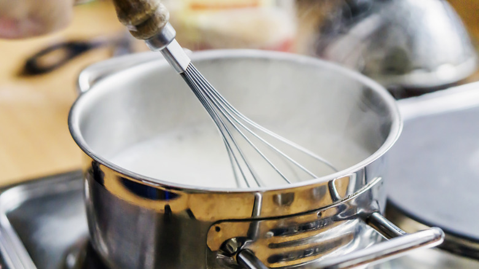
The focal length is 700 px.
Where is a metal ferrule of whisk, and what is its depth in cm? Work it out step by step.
Location: (169, 48)
Opposite edges: (158, 33), (185, 70)
Size in pixels = sqrt((185 - 158)**2 + (70 - 33)**2) = 46 px
Actual size ~ 2.7 cm
Distance = focal length * actual size / size in pixels = 700 * 2.7 / 46 = 41.1 cm
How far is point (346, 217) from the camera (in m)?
0.39
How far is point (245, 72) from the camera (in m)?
0.54
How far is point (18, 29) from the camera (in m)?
0.47
